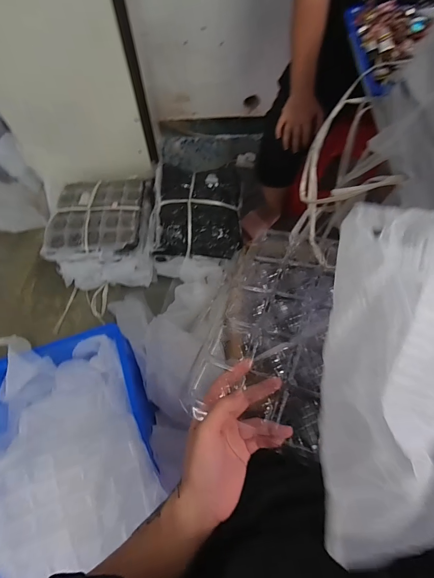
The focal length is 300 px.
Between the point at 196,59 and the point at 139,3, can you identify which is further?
the point at 196,59

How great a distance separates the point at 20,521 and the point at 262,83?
155.3 centimetres

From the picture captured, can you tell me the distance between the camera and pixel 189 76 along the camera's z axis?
3.838ft

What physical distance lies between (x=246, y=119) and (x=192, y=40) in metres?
0.375

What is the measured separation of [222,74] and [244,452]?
4.334 feet

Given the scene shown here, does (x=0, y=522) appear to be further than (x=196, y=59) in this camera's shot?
No

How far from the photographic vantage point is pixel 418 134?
1.415 ft

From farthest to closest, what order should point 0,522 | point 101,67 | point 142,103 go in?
point 142,103
point 101,67
point 0,522

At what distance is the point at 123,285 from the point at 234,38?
3.239ft

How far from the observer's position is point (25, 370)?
0.779 metres

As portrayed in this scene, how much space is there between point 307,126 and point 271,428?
0.801 meters

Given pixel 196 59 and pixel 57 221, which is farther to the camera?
pixel 196 59

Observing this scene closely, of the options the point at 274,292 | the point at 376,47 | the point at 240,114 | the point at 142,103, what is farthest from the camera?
the point at 240,114

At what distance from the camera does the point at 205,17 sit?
1.023 m

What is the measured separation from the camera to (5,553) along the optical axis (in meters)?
0.592

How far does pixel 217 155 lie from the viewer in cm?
136.6

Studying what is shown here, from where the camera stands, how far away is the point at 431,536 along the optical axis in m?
0.145

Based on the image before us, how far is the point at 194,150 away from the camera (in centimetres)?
138.4

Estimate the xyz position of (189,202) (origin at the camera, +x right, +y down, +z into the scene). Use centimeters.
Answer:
(-9.4, -29.2, 102.0)

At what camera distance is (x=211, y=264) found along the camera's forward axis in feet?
3.417

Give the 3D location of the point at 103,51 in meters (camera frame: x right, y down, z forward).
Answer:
(-0.318, -0.666, 0.846)

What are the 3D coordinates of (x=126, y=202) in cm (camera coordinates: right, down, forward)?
(-31.4, -29.8, 104.2)

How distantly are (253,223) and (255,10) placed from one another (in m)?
0.720
